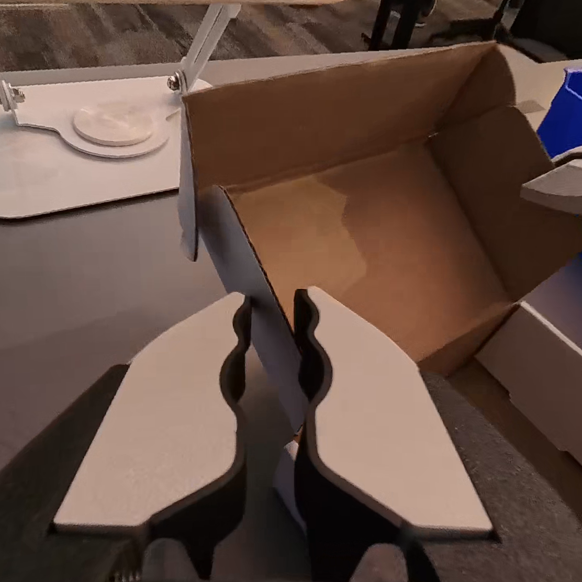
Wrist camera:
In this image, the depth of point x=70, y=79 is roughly 15.7 in.
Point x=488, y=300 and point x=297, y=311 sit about 5.6 in from each other.
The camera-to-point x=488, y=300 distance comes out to 8.8 in.
